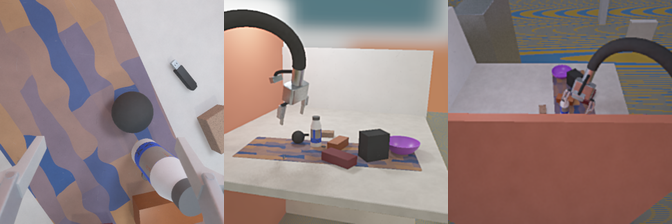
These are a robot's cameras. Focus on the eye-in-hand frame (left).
[request] What is the depth gap between the gripper fingertips and the block @ (159, 210), along the approach direction only? [inches]
[reply] 1.7
[request] Please state the horizontal and vertical adjustment that aligns the gripper's axis with the block @ (159, 210). [inches]
[reply] right 2.7 / down 6.1
[request] Which way is the bottle @ (165, 175) from the fingertips, left or right, and how far? [inches]
[reply] right 2.2
[request] left/right distance from the fingertips to the plug @ (183, 75)
[inches]
[reply] right 4.1
[request] aligned with the ball @ (132, 112) within 0.4 in? Return a boolean.
[reply] False
[request] What side-to-side motion aligns the claw with the box @ (219, 128)? [inches]
[reply] right 6.3
[request] How much reach is still needed along the approach axis to get level with the ball @ (132, 112)? [inches]
[reply] 2.6
